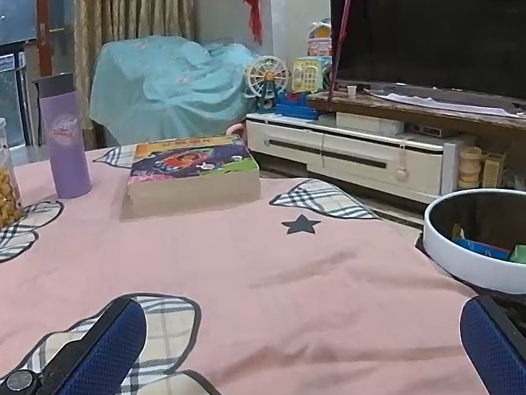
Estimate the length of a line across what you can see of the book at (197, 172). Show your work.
Real size ≈ 17.5 cm
Endpoints: (128, 181), (257, 166)
Apparent size = √((257 - 128)² + (181 - 166)²) = 130 px
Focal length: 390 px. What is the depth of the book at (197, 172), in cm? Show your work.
Depth = focal length · real size / apparent size = 390 · 17.5 / 130 = 52.5 cm
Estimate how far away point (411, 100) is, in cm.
158.9
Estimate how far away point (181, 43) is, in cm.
233.8
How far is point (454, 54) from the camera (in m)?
1.42
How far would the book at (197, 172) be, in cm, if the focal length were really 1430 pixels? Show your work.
Depth = focal length · real size / apparent size = 1430 · 17.5 / 130 = 192.5 cm
